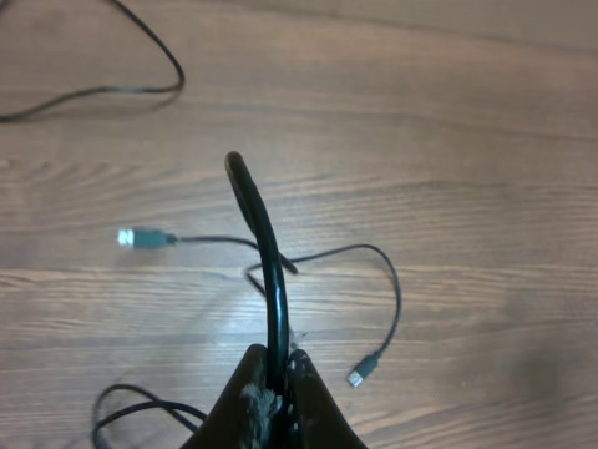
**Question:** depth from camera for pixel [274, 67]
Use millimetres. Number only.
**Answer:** 550

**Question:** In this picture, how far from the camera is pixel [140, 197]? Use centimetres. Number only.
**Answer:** 45.4

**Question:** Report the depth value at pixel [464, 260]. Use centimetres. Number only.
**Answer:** 53.5

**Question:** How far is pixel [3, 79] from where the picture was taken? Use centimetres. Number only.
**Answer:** 45.4

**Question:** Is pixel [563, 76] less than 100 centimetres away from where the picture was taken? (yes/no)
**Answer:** yes

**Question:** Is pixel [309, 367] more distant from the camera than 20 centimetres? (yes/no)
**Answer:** no

